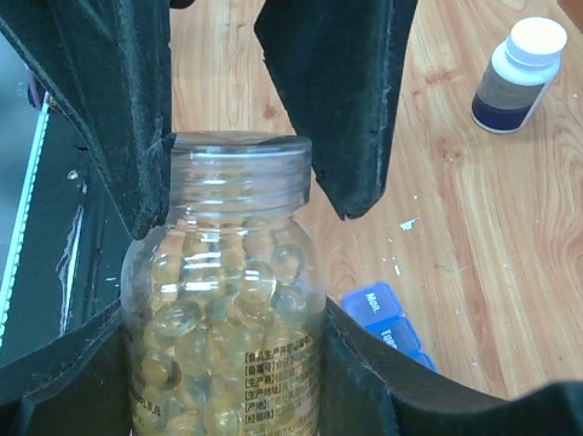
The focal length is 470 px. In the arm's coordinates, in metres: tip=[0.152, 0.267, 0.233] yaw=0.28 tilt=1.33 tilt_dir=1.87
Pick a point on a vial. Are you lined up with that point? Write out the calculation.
Vial: at (524, 65)
Where the gripper would land if it went straight down: (227, 305)
Error right in the picture ≈ 0.207 m
Error up in the picture ≈ 0.232 m
Picture right, in the arm's axes = (cos(yaw), sin(yaw)) = (cos(0.28), sin(0.28)) = (0.961, 0.276)
Picture up, in the arm's axes = (-sin(yaw), cos(yaw)) = (-0.276, 0.961)
Move = error right × picture right + error up × picture up = 0.207 × (0.961, 0.276) + 0.232 × (-0.276, 0.961) = (0.135, 0.280) m
Target = tip + move = (0.152, 0.267) + (0.135, 0.280) = (0.287, 0.547) m
Length of the move = √(0.135² + 0.280²) = 0.311 m
Lined up (within 0.02 m)? 0.311 ≥ 0.02, so no
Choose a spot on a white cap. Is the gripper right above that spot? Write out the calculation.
White cap: at (537, 38)
Where the gripper would land if it went straight down: (227, 305)
Error right in the picture ≈ 0.214 m
Error up in the picture ≈ 0.243 m
Picture right, in the arm's axes = (cos(yaw), sin(yaw)) = (cos(0.28), sin(0.28)) = (0.961, 0.276)
Picture up, in the arm's axes = (-sin(yaw), cos(yaw)) = (-0.276, 0.961)
Move = error right × picture right + error up × picture up = 0.214 × (0.961, 0.276) + 0.243 × (-0.276, 0.961) = (0.139, 0.293) m
Target = tip + move = (0.152, 0.267) + (0.139, 0.293) = (0.291, 0.560) m
Length of the move = √(0.139² + 0.293²) = 0.324 m
Lined up (within 0.02 m)? 0.324 ≥ 0.02, so no
